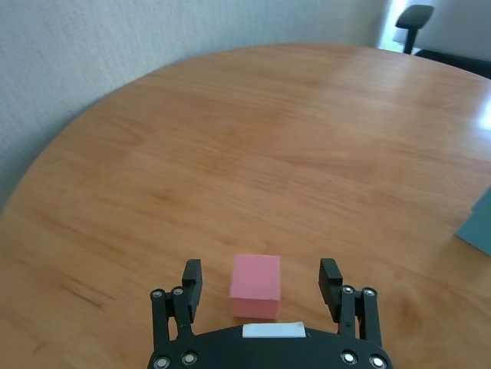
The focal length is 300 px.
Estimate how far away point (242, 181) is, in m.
0.287
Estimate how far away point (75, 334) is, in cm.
19.6
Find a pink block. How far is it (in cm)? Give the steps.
Pixel: (255, 288)
Opposite edges: (254, 317), (256, 255)
Size in the image = √((256 − 254)² + (317 − 255)²) = 62 px
True size ≈ 4.0 cm
Depth = focal length × true size ÷ size in the image = 300 × 4.0 ÷ 62 = 19.4 cm
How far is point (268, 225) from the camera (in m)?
0.251
